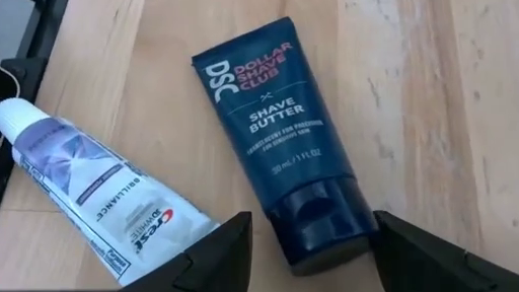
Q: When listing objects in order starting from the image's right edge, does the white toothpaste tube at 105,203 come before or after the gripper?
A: after
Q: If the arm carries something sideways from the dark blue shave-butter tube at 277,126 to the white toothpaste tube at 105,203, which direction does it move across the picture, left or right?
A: left
